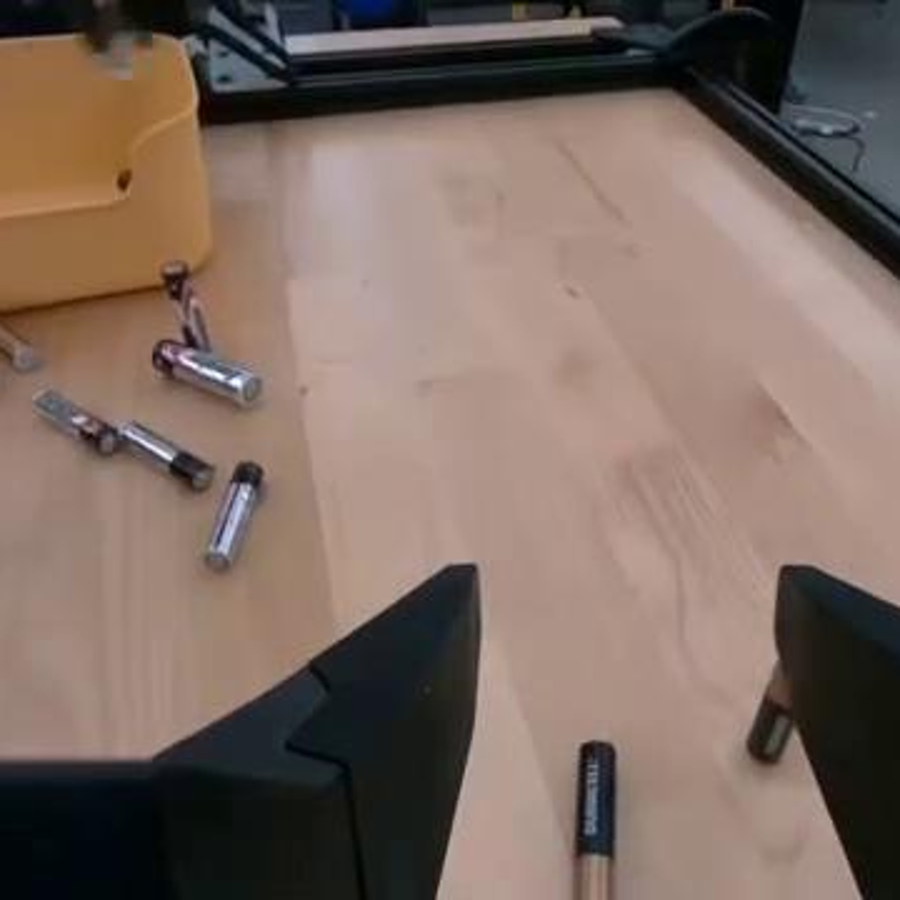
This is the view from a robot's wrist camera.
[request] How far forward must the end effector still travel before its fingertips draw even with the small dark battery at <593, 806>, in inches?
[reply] 2.7
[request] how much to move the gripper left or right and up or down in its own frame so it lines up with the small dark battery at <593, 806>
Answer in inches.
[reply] left by 0.1, down by 4.1
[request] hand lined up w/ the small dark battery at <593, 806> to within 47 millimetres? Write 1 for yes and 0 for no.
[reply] 0
